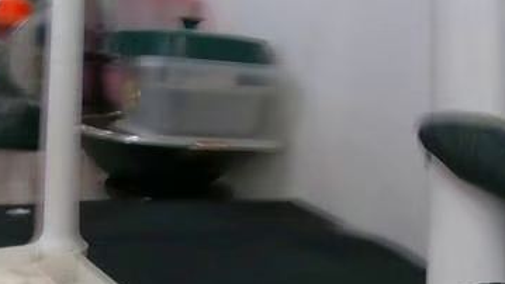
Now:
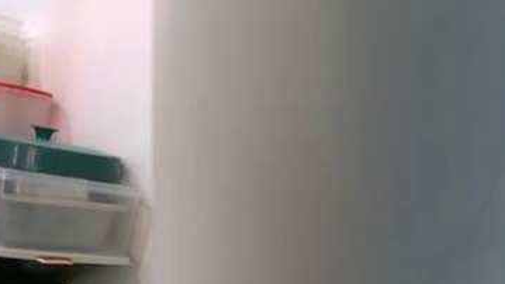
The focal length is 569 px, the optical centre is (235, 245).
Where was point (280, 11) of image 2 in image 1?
out of view
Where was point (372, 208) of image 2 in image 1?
out of view
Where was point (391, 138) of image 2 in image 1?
out of view
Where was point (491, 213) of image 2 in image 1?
out of view
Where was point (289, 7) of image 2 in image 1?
out of view
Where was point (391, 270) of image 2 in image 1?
out of view
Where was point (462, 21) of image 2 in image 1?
out of view
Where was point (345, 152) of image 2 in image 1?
out of view
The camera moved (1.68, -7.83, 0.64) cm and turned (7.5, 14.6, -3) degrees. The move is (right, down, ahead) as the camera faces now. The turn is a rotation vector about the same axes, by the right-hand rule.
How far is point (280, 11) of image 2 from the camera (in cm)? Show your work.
Match in image 1: out of view, so can't triangulate
Depth by eye ≈ 4.7 cm
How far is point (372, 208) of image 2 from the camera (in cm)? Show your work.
Match in image 1: out of view, so can't triangulate
Depth by eye ≈ 4.8 cm
